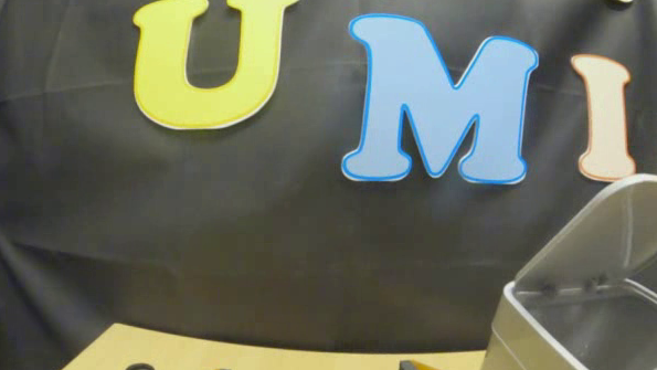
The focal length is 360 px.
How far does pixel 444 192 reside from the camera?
612 millimetres

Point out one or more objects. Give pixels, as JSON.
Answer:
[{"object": "white garbage bin", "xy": [596, 363]}]

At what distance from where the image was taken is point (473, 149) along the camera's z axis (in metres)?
0.604

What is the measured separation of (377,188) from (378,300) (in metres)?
0.240

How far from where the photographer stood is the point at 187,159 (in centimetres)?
60.2

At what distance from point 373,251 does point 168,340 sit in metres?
0.480

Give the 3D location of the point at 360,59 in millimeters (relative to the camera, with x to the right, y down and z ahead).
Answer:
(59, -258, 597)

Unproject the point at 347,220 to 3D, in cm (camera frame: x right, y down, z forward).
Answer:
(3.3, 7.0, 61.3)

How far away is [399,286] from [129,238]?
1.755 feet

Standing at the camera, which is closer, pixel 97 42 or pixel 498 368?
pixel 498 368

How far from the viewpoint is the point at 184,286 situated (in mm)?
619

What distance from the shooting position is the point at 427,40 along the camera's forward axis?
59.1 cm

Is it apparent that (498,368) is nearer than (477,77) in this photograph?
Yes

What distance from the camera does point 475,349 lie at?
2.095 feet

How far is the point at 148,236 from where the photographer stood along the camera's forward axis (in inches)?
23.99

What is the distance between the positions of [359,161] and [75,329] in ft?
2.589

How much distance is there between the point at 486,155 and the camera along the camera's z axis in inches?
23.80

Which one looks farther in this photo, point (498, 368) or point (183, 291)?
point (183, 291)
